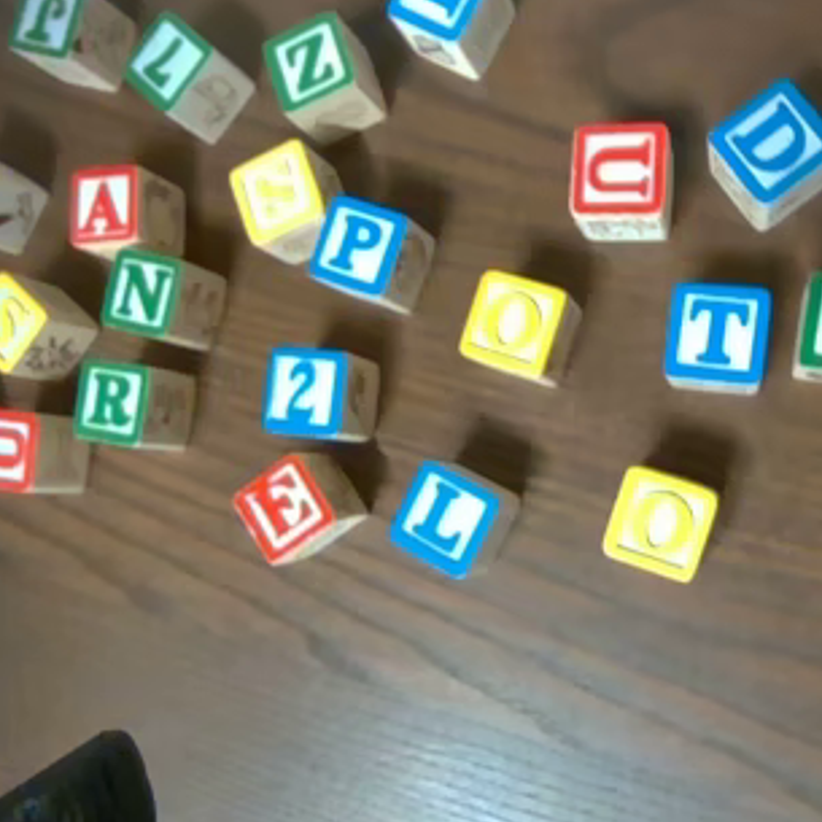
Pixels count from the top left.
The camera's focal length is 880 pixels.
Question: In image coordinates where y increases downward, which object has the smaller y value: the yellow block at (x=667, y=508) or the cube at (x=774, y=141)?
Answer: the cube

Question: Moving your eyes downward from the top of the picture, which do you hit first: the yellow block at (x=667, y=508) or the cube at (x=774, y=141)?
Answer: the cube

